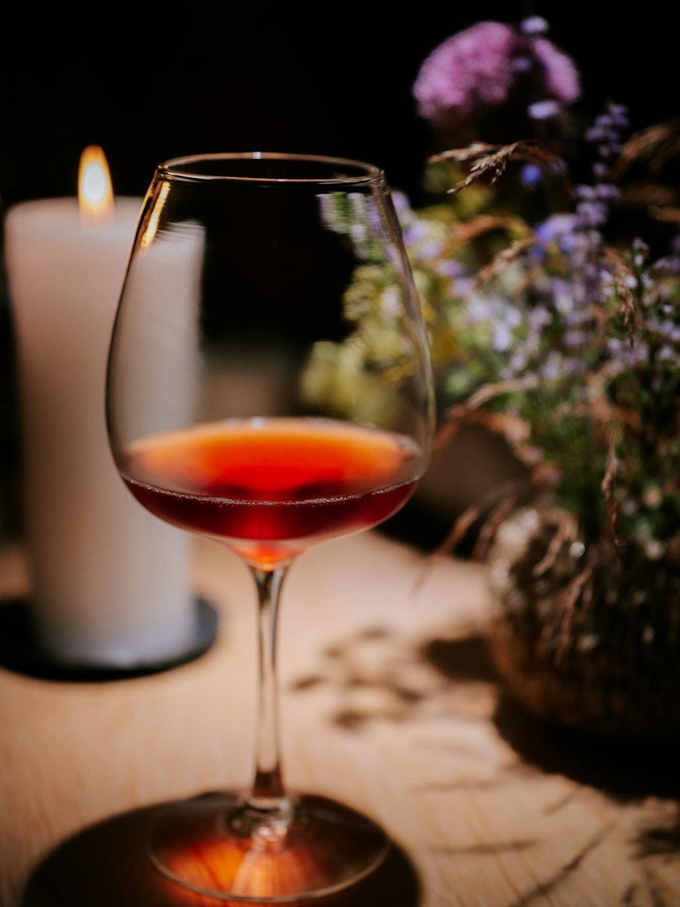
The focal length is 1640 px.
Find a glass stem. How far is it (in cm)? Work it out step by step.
Pixel: (268, 697)
Opposite edges: (268, 570), (268, 810)
Span in pixels = 810 - 570 = 240 px
True span ≈ 7.5 cm
Depth = focal length · true span / span in pixels = 1640 · 7.5 / 240 = 51.2 cm
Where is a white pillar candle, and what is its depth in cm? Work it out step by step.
Pixel: (71, 455)
Opposite edges: (49, 201), (118, 665)
Span in pixels = √((118 - 49)² + (665 - 201)²) = 469 px
True span ≈ 17.3 cm
Depth = focal length · true span / span in pixels = 1640 · 17.3 / 469 = 60.5 cm
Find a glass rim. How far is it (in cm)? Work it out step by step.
Pixel: (319, 159)
Opposite edges: (158, 166), (383, 170)
Span in pixels = √((383 - 158)² + (170 - 166)²) = 225 px
True span ≈ 6.8 cm
Depth = focal length · true span / span in pixels = 1640 · 6.8 / 225 = 49.6 cm
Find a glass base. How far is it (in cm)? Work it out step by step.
Pixel: (265, 847)
Opposite edges: (149, 845), (388, 849)
Span in pixels = √((388 - 149)² + (849 - 845)²) = 239 px
True span ≈ 7.4 cm
Depth = focal length · true span / span in pixels = 1640 · 7.4 / 239 = 50.8 cm
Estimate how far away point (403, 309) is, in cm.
50.0
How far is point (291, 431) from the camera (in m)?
0.531
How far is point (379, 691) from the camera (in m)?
0.593
